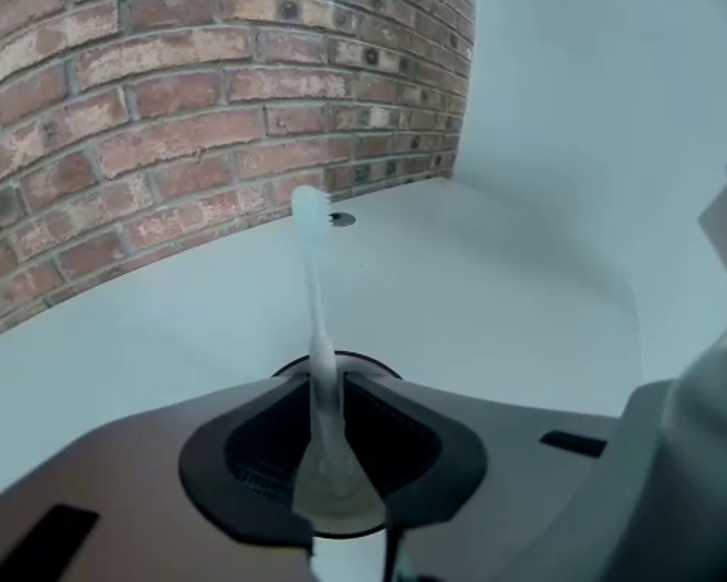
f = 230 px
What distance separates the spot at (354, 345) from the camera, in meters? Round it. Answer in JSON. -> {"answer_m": 0.23}
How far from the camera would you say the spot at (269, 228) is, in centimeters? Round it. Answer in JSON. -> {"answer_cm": 36}
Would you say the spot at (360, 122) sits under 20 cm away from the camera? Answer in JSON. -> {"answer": false}
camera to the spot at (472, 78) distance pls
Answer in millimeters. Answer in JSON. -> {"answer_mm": 510}
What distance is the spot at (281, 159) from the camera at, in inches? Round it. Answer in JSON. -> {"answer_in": 13}
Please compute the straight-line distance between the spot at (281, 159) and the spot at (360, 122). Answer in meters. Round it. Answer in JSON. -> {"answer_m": 0.19}
